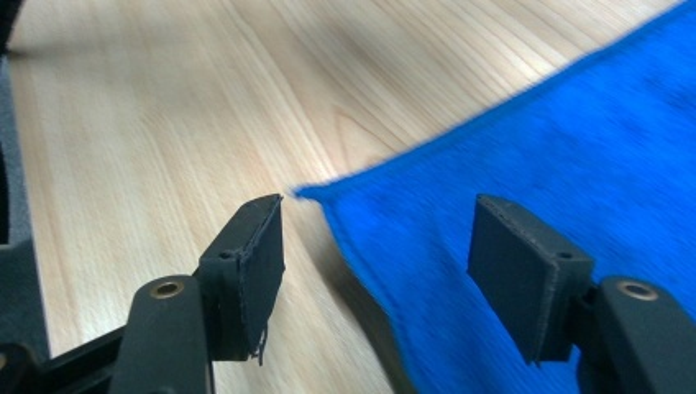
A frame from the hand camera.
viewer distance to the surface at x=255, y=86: 170mm
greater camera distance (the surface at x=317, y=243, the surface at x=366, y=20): the surface at x=366, y=20
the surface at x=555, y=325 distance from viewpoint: 68mm
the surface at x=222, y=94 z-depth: 168mm
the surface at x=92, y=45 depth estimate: 189mm
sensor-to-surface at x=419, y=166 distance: 141mm
